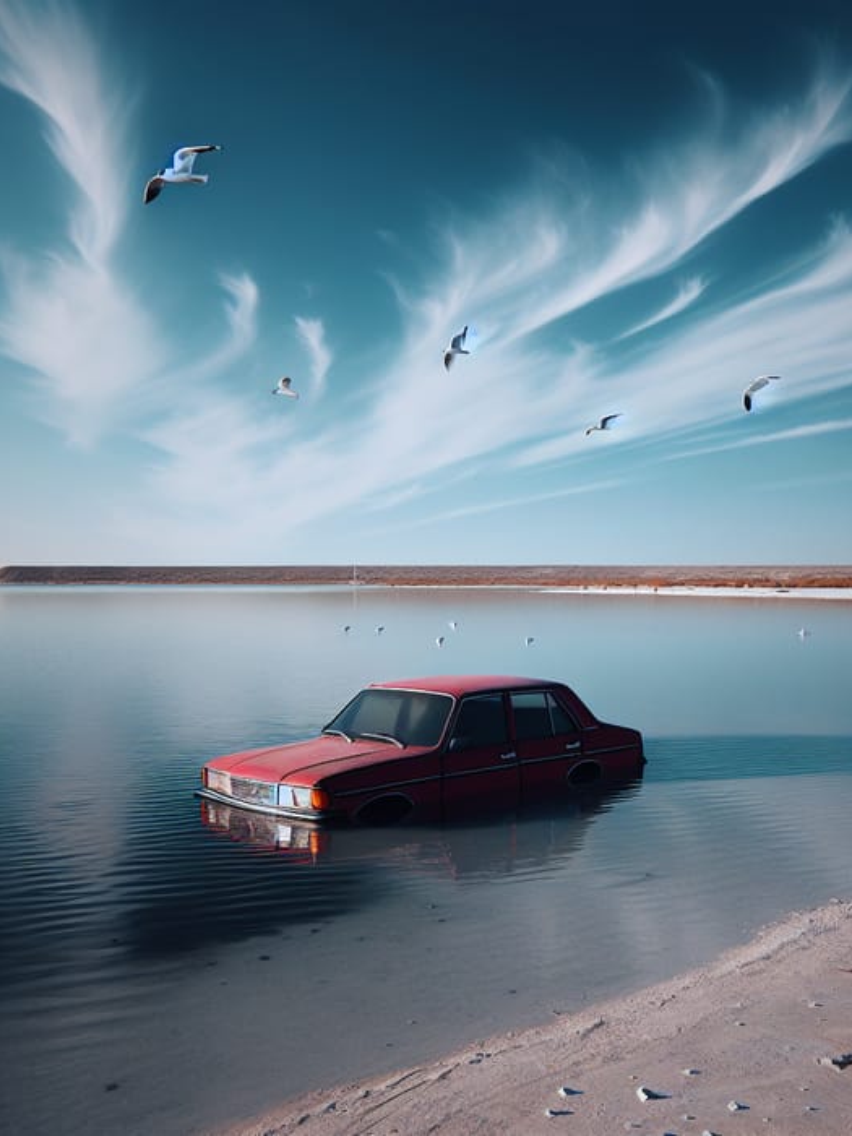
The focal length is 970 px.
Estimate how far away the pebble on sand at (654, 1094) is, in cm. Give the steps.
Edge pixels: (636, 1089), (668, 1098)
Physical span: about 15.7 cm
Apparent span = sqrt((668 - 636)^2 + (1098 - 1089)^2) = 33 px
Depth = focal length * physical span / apparent span = 970 * 15.7 / 33 = 461.5 cm
